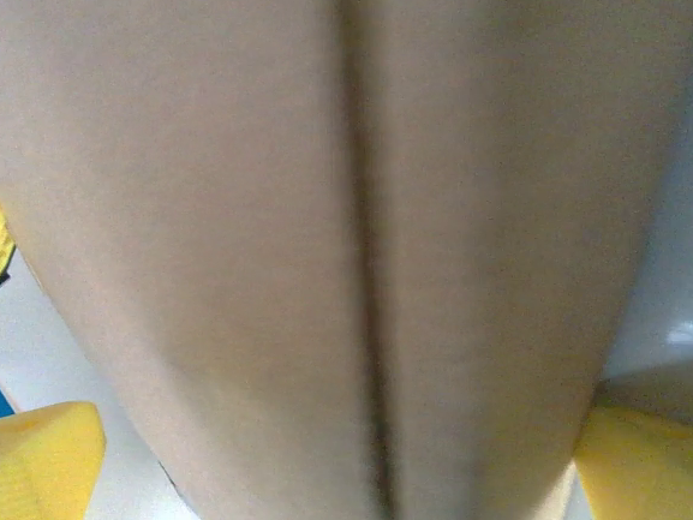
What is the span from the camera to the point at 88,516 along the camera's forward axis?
0.680 meters

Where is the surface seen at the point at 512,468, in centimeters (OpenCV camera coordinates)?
(3.1, 3.9, 8.8)

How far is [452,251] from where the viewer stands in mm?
62

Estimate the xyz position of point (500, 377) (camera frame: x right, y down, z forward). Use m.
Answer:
(0.024, 0.018, 0.074)

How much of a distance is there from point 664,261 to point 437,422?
4.2 cm

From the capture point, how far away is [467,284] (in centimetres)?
6.4

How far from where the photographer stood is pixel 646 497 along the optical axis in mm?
75

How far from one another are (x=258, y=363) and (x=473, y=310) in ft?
0.169

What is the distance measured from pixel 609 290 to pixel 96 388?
0.783 meters

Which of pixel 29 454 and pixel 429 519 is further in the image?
pixel 429 519

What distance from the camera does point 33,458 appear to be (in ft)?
0.238

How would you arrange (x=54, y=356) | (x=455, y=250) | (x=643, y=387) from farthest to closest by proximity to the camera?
(x=54, y=356) → (x=643, y=387) → (x=455, y=250)

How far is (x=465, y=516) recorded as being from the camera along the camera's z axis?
9.4 cm

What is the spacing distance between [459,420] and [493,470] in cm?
1.6

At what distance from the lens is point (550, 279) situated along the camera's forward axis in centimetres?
6.6

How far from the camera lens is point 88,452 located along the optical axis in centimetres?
8.8

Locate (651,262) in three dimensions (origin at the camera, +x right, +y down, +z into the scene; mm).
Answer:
(45, 0, 71)

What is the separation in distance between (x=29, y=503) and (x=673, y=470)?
0.098 m

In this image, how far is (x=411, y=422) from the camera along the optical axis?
81 mm

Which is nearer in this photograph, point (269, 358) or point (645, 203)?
point (645, 203)

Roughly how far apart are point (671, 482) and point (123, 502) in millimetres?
824

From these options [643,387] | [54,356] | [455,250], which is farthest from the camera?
[54,356]
